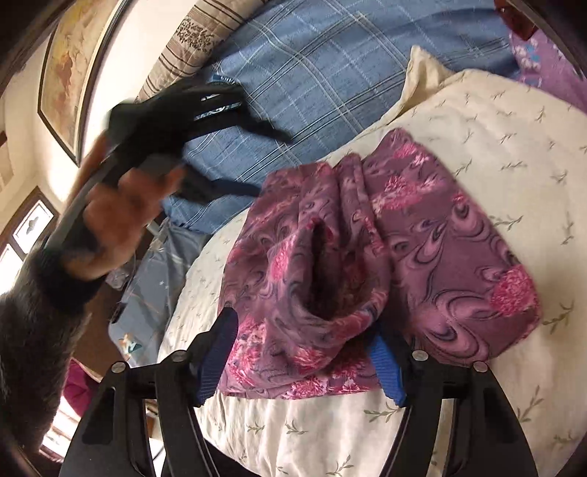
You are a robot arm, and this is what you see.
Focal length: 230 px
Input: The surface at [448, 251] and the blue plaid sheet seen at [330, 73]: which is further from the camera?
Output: That would be the blue plaid sheet seen at [330, 73].
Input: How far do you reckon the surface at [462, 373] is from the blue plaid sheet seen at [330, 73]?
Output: My estimate is 48.1 centimetres.
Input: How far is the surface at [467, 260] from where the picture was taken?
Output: 10.2 centimetres, roughly.
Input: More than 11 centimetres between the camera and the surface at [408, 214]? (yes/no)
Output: yes
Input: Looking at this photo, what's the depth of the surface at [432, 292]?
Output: 11.0 centimetres.
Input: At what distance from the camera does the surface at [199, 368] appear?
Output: Estimated at 6.9 centimetres.
